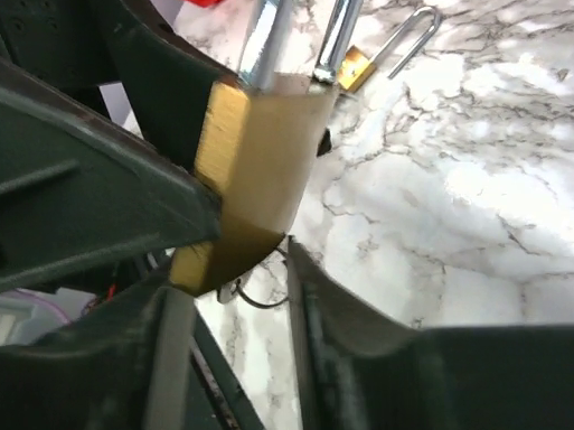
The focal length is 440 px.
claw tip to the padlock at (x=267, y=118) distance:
6.7 centimetres
